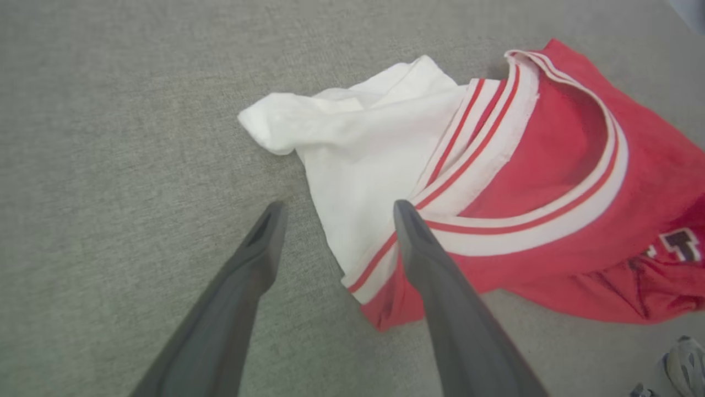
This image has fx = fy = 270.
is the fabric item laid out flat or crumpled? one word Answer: Crumpled
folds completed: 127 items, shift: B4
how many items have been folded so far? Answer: 127 items have been folded so far.
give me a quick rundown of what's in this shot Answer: A red and white garment with striped trim lies bunched up on a grey fabric surface, with two dark gripper fingers in the foreground.
depth from camera for the garment at (529, 165) Answer: In camera coordinates, the garment at (529, 165) has a depth of 155 millimetres.
Is the surface at (550, 333) less than 400 millimetres away from where the picture was taken? Reply YES or NO. Answer: YES.
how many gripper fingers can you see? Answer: Two fingers
